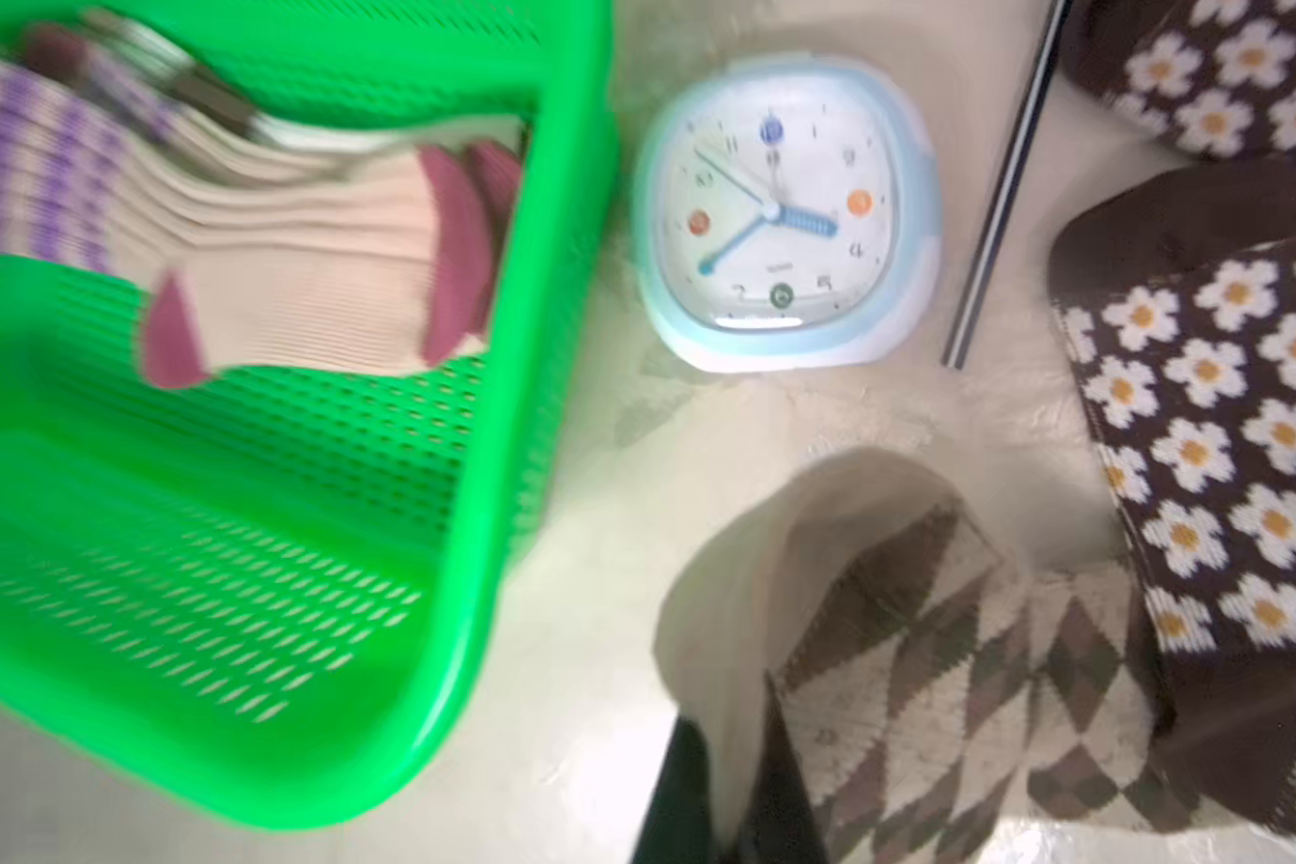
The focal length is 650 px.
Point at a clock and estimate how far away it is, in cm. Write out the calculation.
Position in the image: (785, 180)
Edges: (776, 58), (796, 367)
Size in the image = sqrt((796 - 776)^2 + (367 - 58)^2) = 310 px
Physical size: about 9.8 cm
Depth = focal length * physical size / size in the image = 650 * 9.8 / 310 = 20.5 cm
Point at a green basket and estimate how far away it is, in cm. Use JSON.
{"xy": [206, 574], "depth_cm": 24.9}
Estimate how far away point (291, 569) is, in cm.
26.0
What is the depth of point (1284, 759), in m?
0.188
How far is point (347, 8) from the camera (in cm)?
26.4
